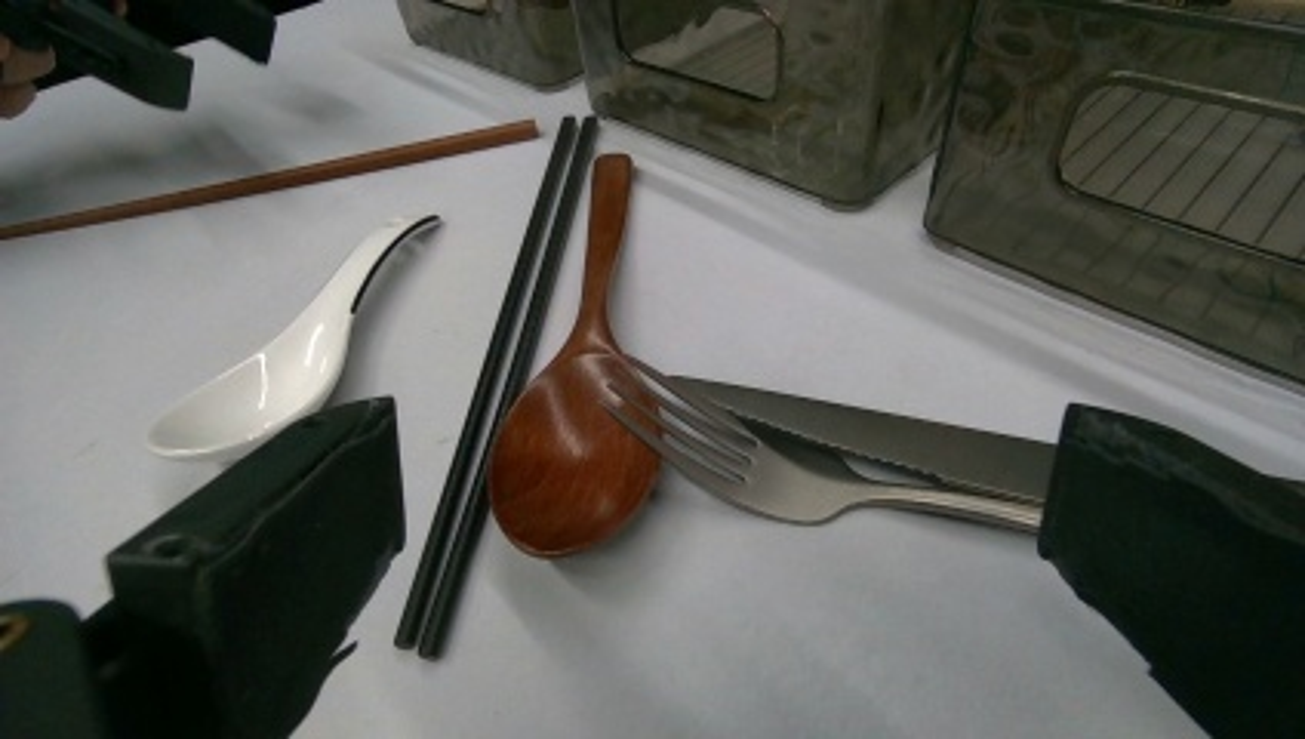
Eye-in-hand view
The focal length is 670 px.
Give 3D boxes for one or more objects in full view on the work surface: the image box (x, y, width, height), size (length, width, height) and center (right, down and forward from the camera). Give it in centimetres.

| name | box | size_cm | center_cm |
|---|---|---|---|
| brown wooden spoon | [489, 154, 170, 403] | [17.1, 3.9, 1.7] | [-2.0, -2.1, 20.7] |

